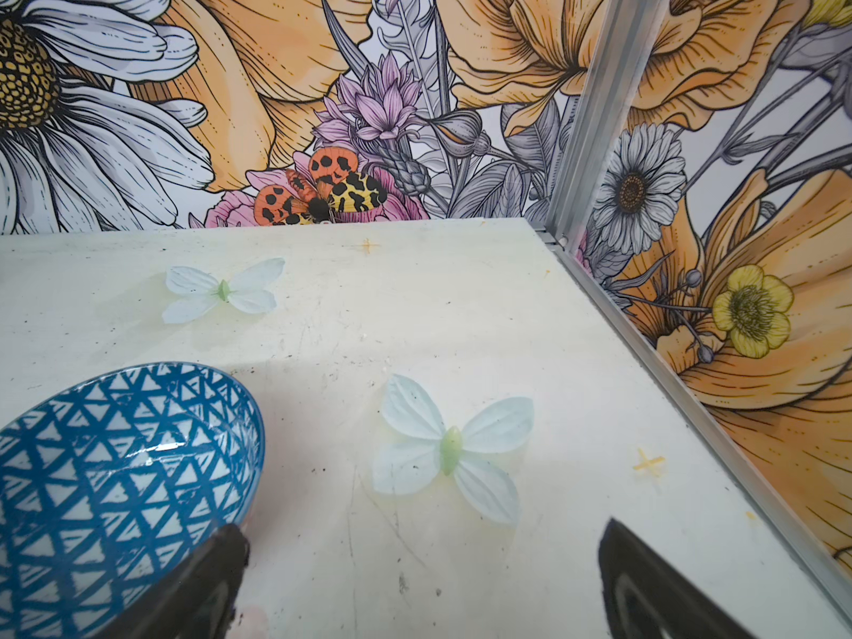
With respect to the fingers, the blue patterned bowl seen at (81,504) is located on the left.
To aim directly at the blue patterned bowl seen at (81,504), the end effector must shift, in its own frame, down.
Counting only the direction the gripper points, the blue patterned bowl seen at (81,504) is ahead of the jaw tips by 0.061 m.
